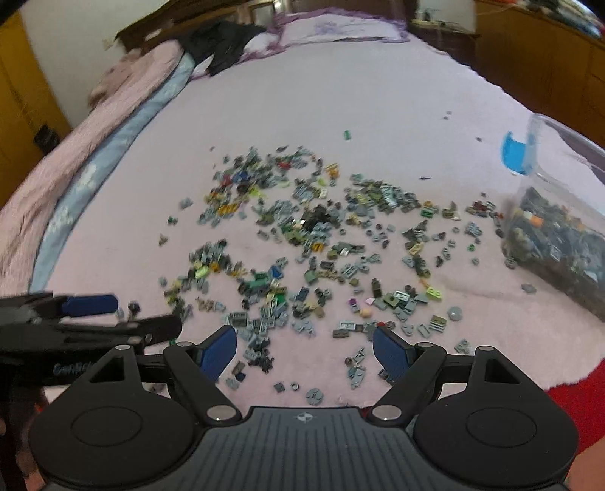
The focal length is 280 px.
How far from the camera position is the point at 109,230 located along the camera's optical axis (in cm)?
48.2

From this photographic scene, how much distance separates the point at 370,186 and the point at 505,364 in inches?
14.47

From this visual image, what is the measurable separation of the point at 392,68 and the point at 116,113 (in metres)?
1.012

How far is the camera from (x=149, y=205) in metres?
0.491

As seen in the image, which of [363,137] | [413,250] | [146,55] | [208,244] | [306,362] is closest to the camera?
[306,362]

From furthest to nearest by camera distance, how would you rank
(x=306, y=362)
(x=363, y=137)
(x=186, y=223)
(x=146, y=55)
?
(x=146, y=55) > (x=363, y=137) > (x=186, y=223) > (x=306, y=362)

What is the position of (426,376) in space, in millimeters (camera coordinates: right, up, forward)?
(35, -33, 72)

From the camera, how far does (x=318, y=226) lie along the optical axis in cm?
36.9

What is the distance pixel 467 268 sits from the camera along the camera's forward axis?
0.296m

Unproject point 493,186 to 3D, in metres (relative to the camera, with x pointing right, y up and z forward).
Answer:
(0.302, 0.126, 0.369)

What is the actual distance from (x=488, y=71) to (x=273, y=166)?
6.480ft

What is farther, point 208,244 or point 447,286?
point 208,244

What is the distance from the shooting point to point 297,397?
9.83 inches

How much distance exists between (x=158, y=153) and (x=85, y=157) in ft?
0.901

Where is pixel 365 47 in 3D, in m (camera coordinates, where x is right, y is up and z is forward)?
(0.274, 1.003, 0.999)

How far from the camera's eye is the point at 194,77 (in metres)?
1.186

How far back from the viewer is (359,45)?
1054mm

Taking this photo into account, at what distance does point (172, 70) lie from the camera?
1.107 meters

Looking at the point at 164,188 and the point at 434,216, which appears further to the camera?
the point at 164,188

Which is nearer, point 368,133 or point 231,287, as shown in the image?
point 231,287

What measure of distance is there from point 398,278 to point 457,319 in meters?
0.082

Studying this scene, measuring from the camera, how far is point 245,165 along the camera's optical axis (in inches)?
19.18

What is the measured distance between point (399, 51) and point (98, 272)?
4.338 feet
